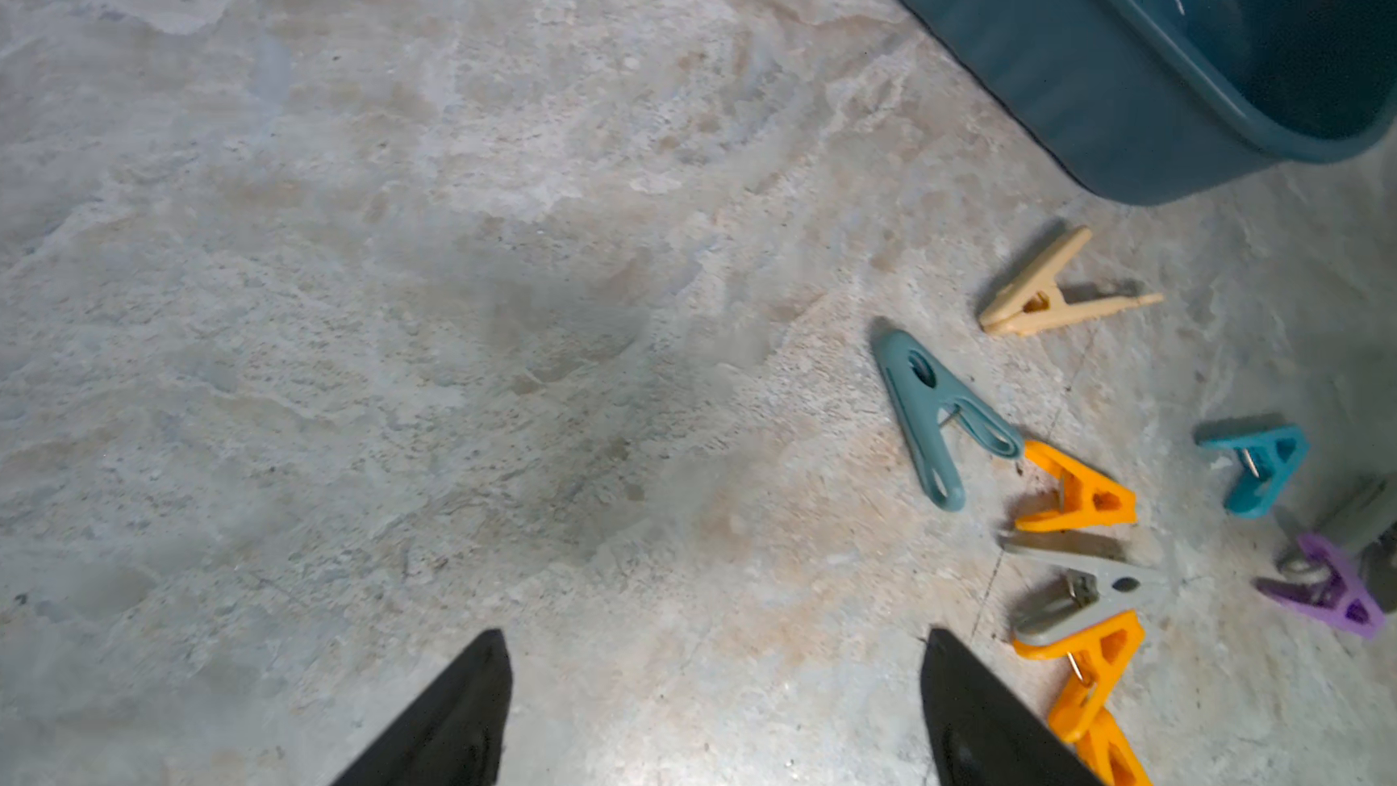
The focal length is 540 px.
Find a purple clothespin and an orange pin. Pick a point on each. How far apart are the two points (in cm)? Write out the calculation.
Purple clothespin: pixel (1336, 599), depth ≈ 20.2 cm
Orange pin: pixel (1094, 502), depth ≈ 20.0 cm
Gap across the image ≈ 9.9 cm
Depth gap = 20.2 − 20.0 = 0.2 cm
Straight-line distance = √(gap across the image² + depth gap²) = √(9.9² + 0.2²) = 9.9 cm
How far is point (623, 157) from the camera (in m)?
0.186
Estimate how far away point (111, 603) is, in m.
0.135
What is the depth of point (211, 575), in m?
0.140
